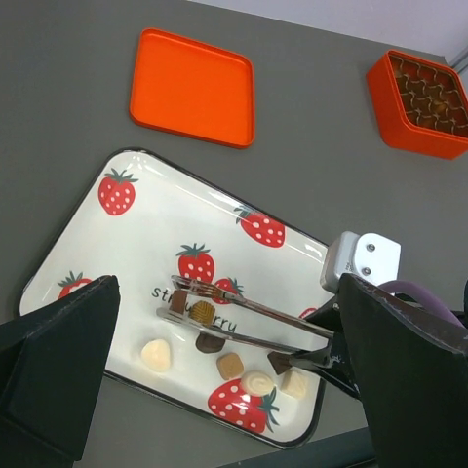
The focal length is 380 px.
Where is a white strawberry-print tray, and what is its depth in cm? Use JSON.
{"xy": [149, 223], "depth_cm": 46.8}
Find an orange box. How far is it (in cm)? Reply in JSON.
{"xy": [425, 116], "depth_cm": 69.3}
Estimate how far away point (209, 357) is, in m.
0.429
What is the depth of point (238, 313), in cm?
46.3
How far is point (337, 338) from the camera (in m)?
0.292
